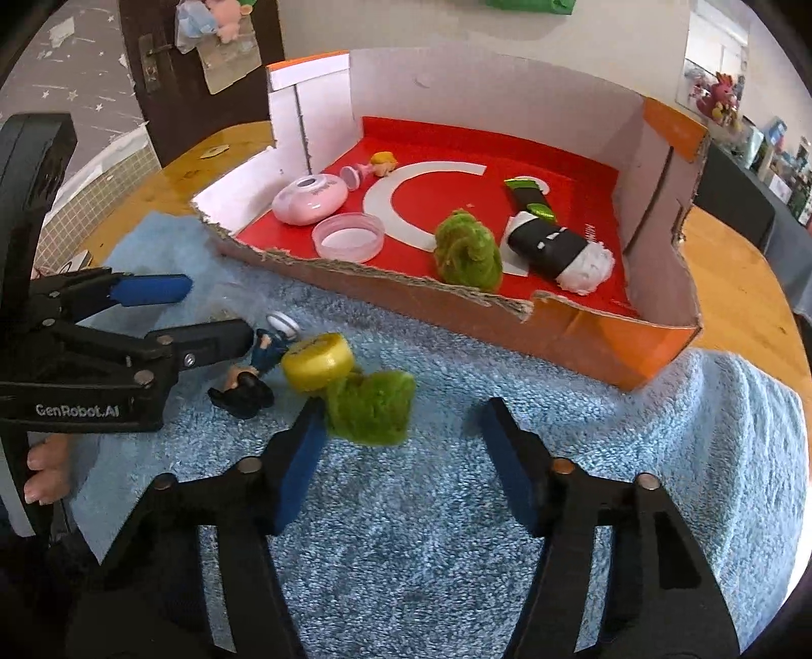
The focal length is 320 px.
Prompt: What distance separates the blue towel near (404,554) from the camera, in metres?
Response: Approximately 0.089 metres.

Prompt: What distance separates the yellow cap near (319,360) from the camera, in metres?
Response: Approximately 0.113 metres.

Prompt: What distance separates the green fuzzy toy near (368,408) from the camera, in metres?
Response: Approximately 0.103 metres.

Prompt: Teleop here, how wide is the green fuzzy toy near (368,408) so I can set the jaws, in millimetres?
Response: It measures about 29 millimetres.

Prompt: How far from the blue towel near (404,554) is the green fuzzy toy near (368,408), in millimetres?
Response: Roughly 55 millimetres in a straight line.

